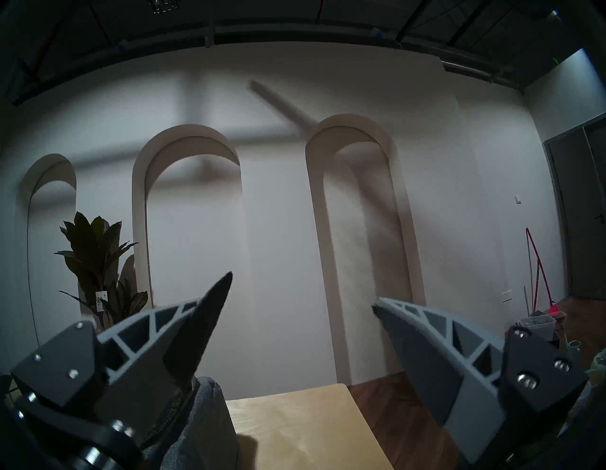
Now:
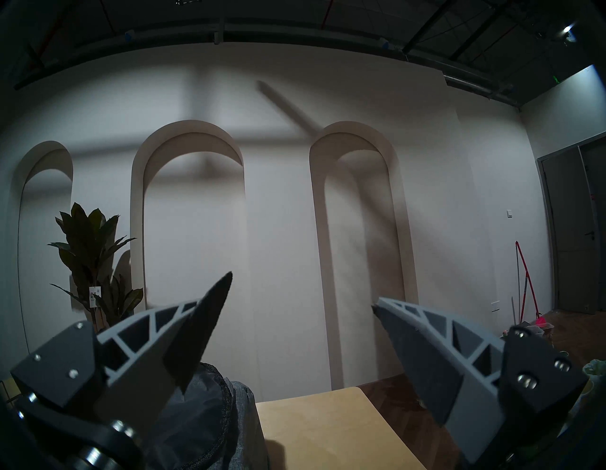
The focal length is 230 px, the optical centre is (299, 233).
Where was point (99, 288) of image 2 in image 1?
[105, 293]
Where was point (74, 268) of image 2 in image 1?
[80, 275]
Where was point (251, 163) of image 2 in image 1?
[247, 163]
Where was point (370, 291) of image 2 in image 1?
[374, 285]
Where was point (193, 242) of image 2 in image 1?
[195, 244]
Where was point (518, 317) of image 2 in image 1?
[531, 306]
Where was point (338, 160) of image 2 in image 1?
[336, 155]
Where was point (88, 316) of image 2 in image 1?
[96, 320]
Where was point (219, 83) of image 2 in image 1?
[212, 86]
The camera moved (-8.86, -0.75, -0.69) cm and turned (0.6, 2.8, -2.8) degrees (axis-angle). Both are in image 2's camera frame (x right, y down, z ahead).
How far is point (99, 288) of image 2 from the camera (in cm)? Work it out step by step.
Match in image 1: (105, 293)
Lens distortion: too large to triangulate
Depth by eye ≈ 122.4 cm
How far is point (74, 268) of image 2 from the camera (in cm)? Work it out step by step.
Match in image 1: (80, 275)
Lens distortion: too large to triangulate
Depth by eye ≈ 113.2 cm
